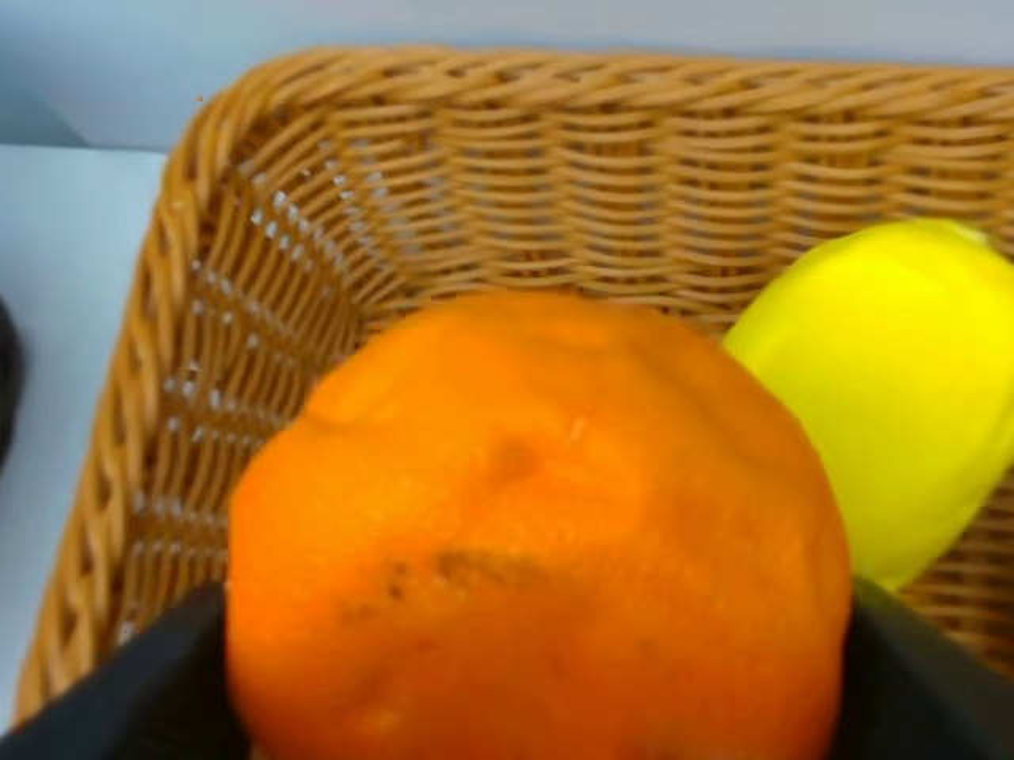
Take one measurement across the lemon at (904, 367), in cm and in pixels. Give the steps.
True span ≈ 5.7 cm
Endpoints: (831, 241), (983, 503)
Span in the image = √((983 − 831)² + (503 − 241)²) = 303 px
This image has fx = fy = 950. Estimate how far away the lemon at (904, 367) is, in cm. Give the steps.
Depth = focal length × true span / span in the image = 950 × 5.7 / 303 = 17.9 cm
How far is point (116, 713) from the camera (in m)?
0.10
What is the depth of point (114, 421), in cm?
19.1
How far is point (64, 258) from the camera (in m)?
0.29
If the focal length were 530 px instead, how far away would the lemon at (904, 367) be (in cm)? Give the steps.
Depth = focal length × true span / span in the image = 530 × 5.7 / 303 = 10.0 cm
